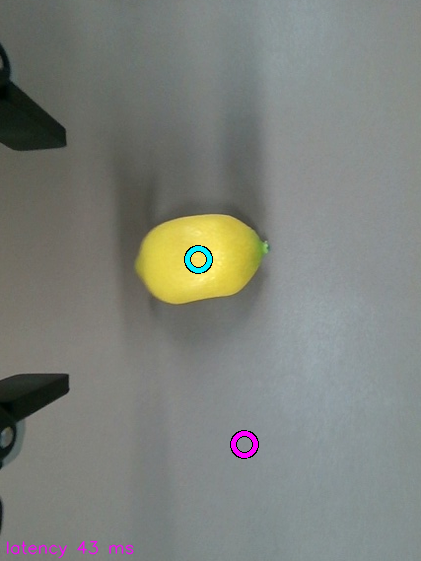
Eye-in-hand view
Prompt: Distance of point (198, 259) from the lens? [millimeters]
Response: 247

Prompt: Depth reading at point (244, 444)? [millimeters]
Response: 294

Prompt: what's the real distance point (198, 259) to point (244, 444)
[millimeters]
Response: 152

